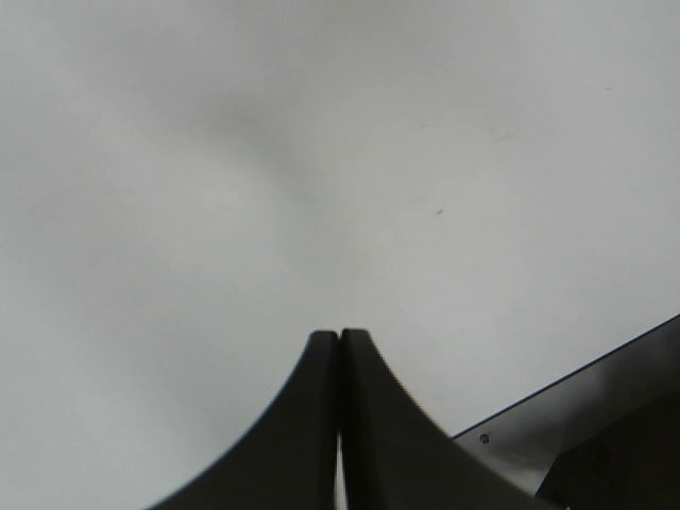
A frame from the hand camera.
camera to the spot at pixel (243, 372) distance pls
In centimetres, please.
24.7cm
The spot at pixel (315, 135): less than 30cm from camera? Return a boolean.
true
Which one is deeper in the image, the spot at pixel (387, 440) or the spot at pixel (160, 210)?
the spot at pixel (160, 210)
